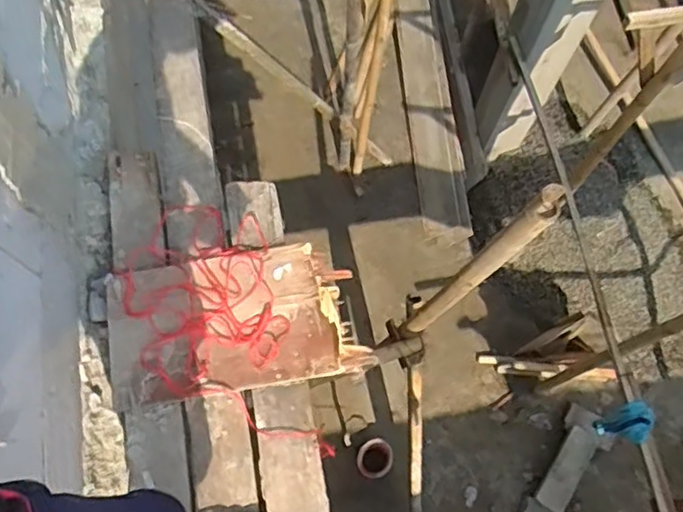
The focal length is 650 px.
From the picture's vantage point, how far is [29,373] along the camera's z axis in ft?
3.49

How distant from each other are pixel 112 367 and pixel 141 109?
920mm

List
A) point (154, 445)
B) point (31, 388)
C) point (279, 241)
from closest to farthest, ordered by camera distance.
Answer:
point (31, 388) < point (154, 445) < point (279, 241)

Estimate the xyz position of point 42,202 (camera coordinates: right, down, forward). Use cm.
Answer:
(-56.0, -10.1, 121.9)

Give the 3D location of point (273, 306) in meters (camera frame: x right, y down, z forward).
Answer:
(-0.137, 0.102, 1.308)

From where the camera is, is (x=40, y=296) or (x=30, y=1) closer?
(x=40, y=296)

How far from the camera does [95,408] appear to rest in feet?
4.23

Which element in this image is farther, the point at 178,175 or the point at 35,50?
the point at 178,175

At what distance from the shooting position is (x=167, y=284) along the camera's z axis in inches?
52.05

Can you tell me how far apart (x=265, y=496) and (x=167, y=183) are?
0.68m

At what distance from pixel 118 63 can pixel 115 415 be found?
1.03 metres

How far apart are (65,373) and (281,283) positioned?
0.44 meters

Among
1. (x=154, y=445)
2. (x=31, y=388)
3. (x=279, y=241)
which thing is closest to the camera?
(x=31, y=388)

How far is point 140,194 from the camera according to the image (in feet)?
4.62

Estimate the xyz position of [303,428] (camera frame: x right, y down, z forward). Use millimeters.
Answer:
(-73, 328, 1240)

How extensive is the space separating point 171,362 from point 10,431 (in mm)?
342

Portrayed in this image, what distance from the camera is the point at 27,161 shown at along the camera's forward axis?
1163 millimetres

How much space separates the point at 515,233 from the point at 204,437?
831mm

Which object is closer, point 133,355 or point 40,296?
point 40,296

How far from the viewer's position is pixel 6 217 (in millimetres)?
1055

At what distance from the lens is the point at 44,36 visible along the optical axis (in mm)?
1345

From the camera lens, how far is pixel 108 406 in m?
1.30

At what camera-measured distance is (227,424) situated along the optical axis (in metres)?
1.25
